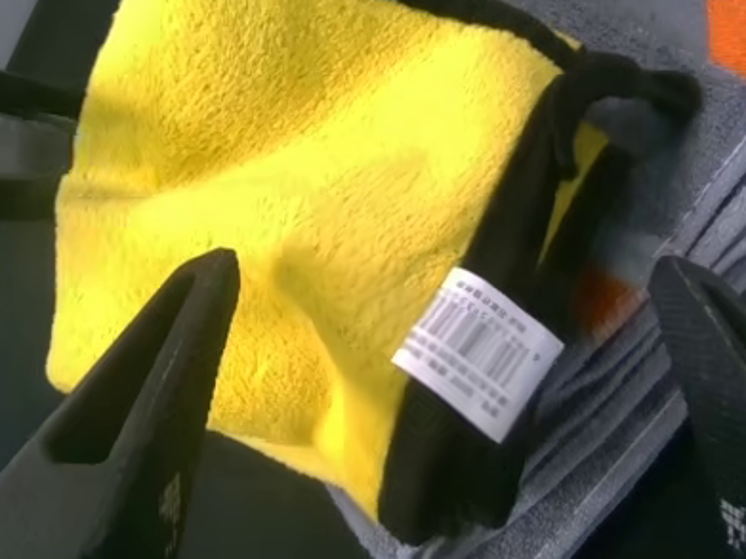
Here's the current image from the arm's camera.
**Question:** Which of these is closer to the viewer: the white tag located at x=479, y=351 or the grey towel located at x=626, y=411? Reply in plain English.
**Answer:** It looks like the white tag is nearer.

**Question:** open gripper how much for the white tag located at x=479, y=351? Reply in plain English.
**Answer:** 1.1 inches, roughly.

